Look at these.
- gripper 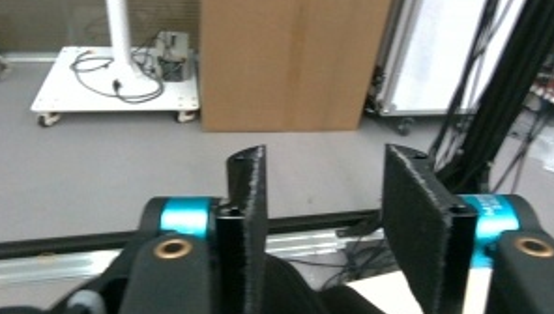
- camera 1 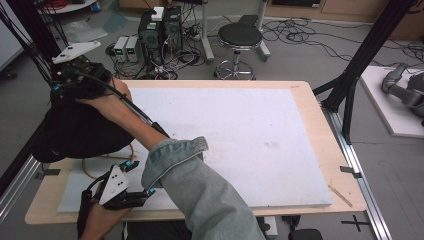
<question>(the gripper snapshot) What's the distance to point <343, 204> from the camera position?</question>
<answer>1.51 m</answer>
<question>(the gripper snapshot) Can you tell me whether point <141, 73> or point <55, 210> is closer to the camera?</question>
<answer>point <55, 210></answer>
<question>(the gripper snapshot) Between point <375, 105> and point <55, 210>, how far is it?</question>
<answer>1.36 m</answer>
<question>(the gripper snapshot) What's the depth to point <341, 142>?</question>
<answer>1.83 m</answer>
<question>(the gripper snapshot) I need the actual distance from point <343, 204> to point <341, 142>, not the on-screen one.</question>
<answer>0.40 m</answer>
